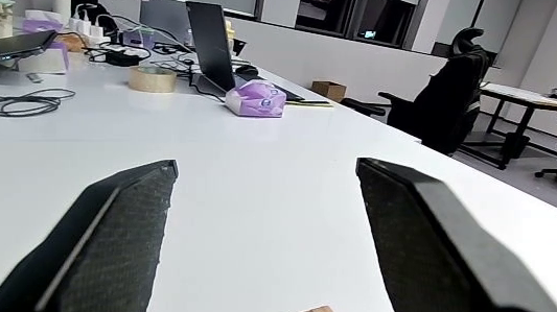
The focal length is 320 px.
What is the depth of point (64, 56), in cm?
75.5
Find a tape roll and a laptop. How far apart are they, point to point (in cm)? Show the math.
Tape roll: at (155, 79), depth ≈ 75.9 cm
Laptop: at (206, 17), depth ≈ 87.9 cm
Difference across the image ≈ 22.5 cm
Depth difference = 87.9 - 75.9 = 12.0 cm
Distance = √(difference across the image² + depth difference²) = √(22.5² + 12.0²) = 25.5 cm
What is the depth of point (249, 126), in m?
0.652
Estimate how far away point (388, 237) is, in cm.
7.9
